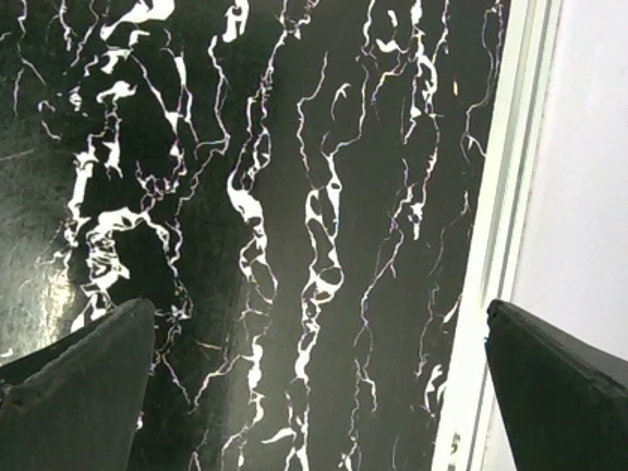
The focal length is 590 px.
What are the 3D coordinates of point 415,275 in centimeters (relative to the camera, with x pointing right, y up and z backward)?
(7.5, -2.9, -43.4)

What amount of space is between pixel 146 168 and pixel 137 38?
0.079m

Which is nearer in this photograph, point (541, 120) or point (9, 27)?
point (9, 27)

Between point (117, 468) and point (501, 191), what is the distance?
40.1 centimetres

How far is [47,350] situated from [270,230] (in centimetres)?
28.4

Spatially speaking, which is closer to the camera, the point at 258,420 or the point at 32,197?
the point at 32,197

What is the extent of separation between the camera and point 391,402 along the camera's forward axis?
433 millimetres

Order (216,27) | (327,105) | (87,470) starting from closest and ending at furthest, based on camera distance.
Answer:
(87,470) → (216,27) → (327,105)

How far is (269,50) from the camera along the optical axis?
38.6cm

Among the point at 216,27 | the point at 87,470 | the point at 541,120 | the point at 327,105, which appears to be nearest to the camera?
the point at 87,470

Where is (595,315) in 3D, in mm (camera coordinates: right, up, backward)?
(209, -60, -431)

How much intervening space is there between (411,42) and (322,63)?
72mm

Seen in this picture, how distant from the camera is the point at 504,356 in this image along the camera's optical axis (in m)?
0.133

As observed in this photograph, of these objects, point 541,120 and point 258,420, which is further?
point 541,120

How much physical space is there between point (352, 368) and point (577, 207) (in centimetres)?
21.7

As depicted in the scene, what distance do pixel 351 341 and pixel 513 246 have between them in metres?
0.167

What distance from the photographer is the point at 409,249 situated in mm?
431

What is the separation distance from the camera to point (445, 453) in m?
0.462

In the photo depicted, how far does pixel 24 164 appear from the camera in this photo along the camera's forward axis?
0.340 metres

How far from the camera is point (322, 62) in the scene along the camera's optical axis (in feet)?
1.312

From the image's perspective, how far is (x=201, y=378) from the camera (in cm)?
38.3

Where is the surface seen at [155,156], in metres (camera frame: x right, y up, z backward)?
(-0.098, 0.049, -0.365)

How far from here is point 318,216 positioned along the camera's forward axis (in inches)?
15.92
